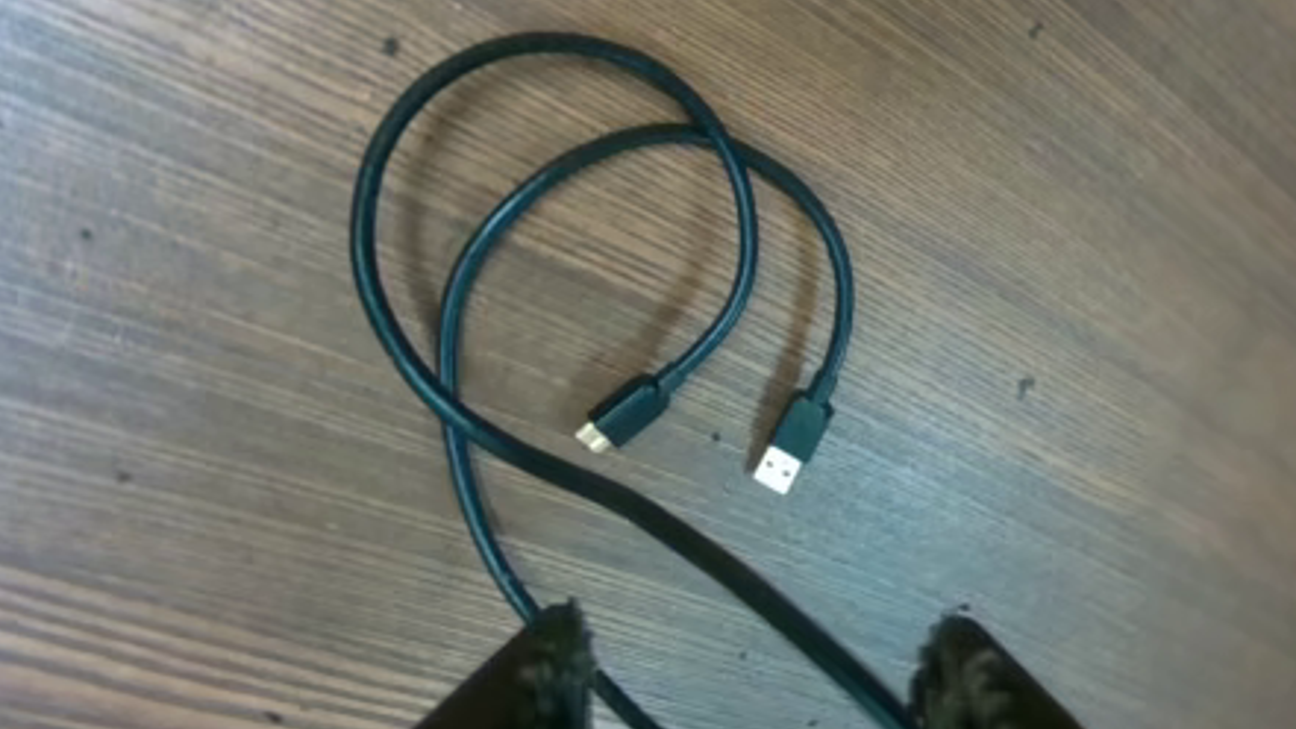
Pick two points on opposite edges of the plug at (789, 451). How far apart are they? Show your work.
Actual size ≈ 3.1 cm
Endpoints: (770, 489), (814, 402)
Size in the image = √((814 - 770)² + (489 - 402)²) = 97 px
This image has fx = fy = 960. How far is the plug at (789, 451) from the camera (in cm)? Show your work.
Distance from the camera = focal length × actual size / size in the image = 960 × 3.1 / 97 = 30.7 cm
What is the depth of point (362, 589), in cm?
26.0
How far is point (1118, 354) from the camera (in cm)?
36.9
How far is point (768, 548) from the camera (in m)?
0.314
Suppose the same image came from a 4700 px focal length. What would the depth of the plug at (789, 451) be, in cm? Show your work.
Distance from the camera = focal length × actual size / size in the image = 4700 × 3.1 / 97 = 150.2 cm
